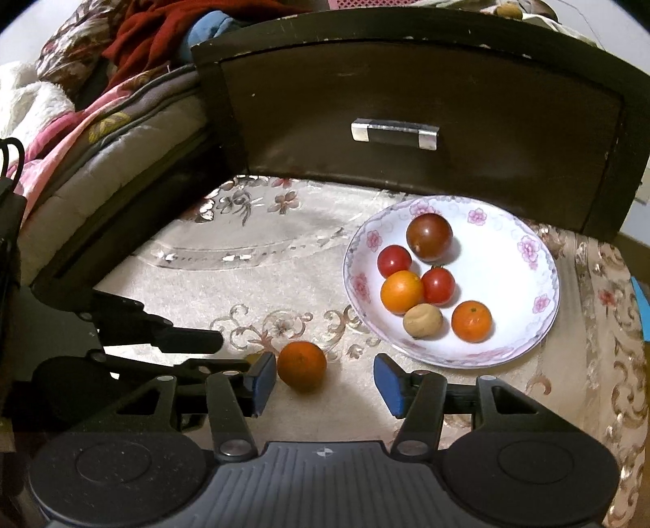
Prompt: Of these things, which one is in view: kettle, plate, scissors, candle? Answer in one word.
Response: Plate

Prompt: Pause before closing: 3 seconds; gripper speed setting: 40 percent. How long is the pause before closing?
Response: The pause before closing is 3 seconds.

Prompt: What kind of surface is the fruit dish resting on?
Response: It is resting on a beige cloth with a floral and scroll pattern.

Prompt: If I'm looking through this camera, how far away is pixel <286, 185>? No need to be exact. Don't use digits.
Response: three hundred seventy-eight millimetres

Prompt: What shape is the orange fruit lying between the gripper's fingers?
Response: Round, like a small ball

